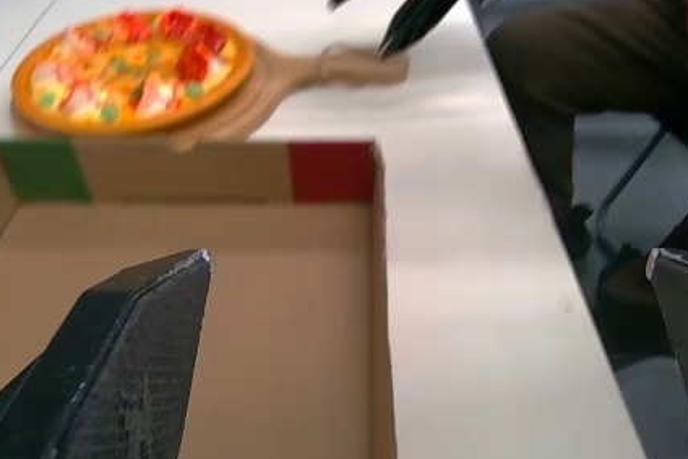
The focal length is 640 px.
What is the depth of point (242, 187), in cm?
35.8
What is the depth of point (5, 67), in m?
0.492
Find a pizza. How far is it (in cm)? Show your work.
Location: (125, 72)
Endpoints: (15, 79), (251, 64)
Apparent span = √((251 − 15)² + (79 − 64)²) = 236 px
True span ≈ 16.1 cm
Distance from the camera = focal length × true span ÷ apparent span = 640 × 16.1 ÷ 236 = 43.7 cm
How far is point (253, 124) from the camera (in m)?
0.431
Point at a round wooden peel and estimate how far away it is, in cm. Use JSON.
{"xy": [281, 75], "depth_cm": 47.4}
